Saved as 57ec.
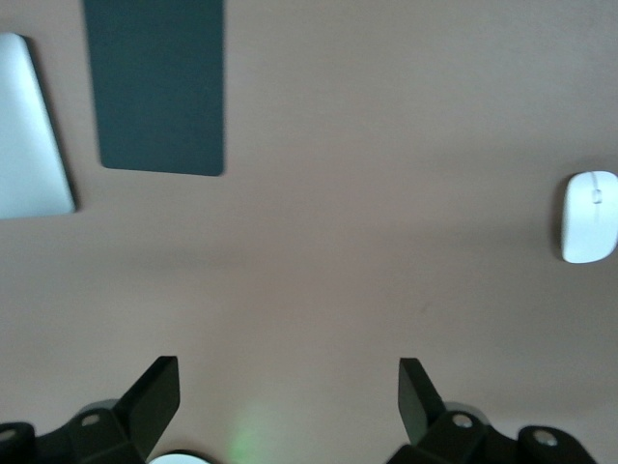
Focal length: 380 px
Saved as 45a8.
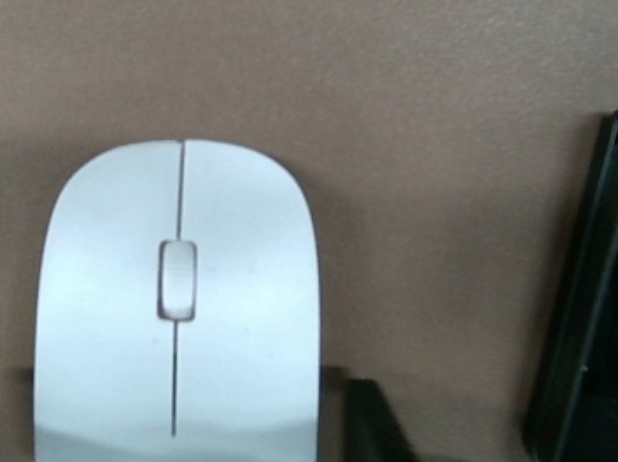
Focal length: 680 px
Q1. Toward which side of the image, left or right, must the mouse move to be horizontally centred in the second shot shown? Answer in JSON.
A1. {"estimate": "right"}

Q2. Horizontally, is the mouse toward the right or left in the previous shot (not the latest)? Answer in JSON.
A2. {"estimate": "right"}

